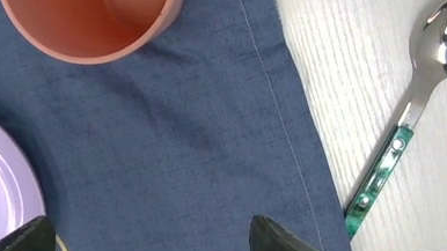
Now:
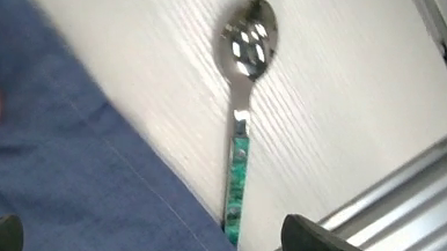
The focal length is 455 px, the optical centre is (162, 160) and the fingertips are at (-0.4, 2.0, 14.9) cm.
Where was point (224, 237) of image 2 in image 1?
[342, 225]
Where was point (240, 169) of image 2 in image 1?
[388, 162]
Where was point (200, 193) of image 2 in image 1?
[337, 171]
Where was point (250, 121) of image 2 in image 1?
[422, 117]
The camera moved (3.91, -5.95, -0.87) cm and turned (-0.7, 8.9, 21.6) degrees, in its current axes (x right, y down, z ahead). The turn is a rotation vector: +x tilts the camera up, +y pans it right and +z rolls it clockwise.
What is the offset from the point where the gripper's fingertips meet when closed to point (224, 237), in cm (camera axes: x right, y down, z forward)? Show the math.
Match in image 1: (342, 225)
Lens distortion: small
Without the rotation = (342, 225) rotated by (0.7, -8.9, -21.6) degrees = (275, 162)
Disparity in y = 162 - 237 = -75 px
Pixels from centre = 162 - 160 = 2 px
Depth = (focal length · move down - pixels from centre · move ahead) / disparity = (455 · (-5.95) - 2 · (-0.87)) / (-75) = (-2707.25 - (-1.74)) / (-75) = -2705.51 / (-75) = 36.1 cm
Right of the camera = (x - centre x) · depth / focal length = (224 - 162) · 36.1 / 455 = 4.9 cm
Down from the camera = (y - centre y) · depth / focal length = (237 - 160) · 36.1 / 455 = 6.1 cm
Offset = (right, down, depth) - fingertips = (4.9, 6.1, 36.1) - (-0.4, 2.0, 14.9) = (5.3, 4.1, 21.2) cm
Between the fingers? no
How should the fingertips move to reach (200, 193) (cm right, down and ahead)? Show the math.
Match in image 1: (337, 171)
Lens distortion: small
Without the rotation = (337, 171) rotated by (0.7, -8.9, -21.6) degrees = (253, 116)
Disparity in y = 116 - 193 = -77 px
Pixels from centre = 116 - 160 = -44 px
Depth = (focal length · move down - pixels from centre · move ahead) / disparity = (455 · (-5.95) - (-44) · (-0.87)) / (-77) = (-2707.25 - 38.28) / (-77) = -2745.53 / (-77) = 35.7 cm
Right of the camera = (x - centre x) · depth / focal length = (200 - 162) · 35.7 / 455 = 3.0 cm
Down from the camera = (y - centre y) · depth / focal length = (193 - 160) · 35.7 / 455 = 2.6 cm
Offset = (right, down, depth) - fingertips = (3.0, 2.6, 35.7) - (-0.4, 2.0, 14.9) = (3.4, 0.6, 20.8) cm
Between the fingers? no
